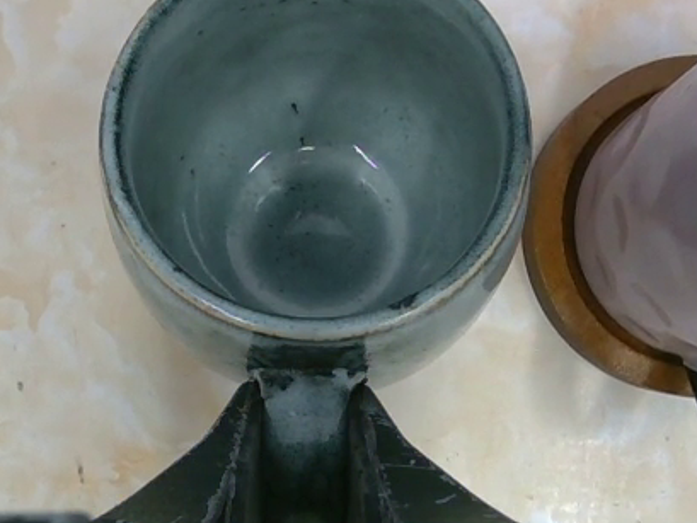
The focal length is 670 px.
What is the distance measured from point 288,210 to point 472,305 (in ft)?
0.208

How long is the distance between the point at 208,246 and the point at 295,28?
0.054 meters

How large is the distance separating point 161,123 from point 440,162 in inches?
2.54

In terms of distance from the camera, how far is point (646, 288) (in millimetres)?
176

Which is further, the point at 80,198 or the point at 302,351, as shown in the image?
the point at 80,198

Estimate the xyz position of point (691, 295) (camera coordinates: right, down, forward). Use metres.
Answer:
(0.079, 0.008, 0.158)

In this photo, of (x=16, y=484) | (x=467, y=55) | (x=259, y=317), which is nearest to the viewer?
(x=259, y=317)

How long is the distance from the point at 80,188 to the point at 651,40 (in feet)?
0.642

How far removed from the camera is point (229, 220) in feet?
0.565

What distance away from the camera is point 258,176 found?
6.90 inches

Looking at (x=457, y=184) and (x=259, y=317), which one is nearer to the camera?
(x=259, y=317)

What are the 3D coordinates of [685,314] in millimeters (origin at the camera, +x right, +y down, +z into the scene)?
(82, 13, 166)

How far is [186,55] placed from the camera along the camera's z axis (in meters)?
0.141

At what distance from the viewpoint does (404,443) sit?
0.344ft

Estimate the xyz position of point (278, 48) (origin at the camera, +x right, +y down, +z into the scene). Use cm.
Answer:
(-1.6, -4.8, 15.5)

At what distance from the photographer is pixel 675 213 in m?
0.154

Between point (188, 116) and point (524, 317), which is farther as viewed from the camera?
point (524, 317)

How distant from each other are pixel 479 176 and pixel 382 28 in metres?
0.039

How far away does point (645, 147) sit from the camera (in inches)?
6.78

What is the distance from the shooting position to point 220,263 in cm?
16.7

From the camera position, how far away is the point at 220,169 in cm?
16.6

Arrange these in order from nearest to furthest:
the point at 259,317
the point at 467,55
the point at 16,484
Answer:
the point at 259,317, the point at 467,55, the point at 16,484

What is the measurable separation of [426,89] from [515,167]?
3.5 centimetres
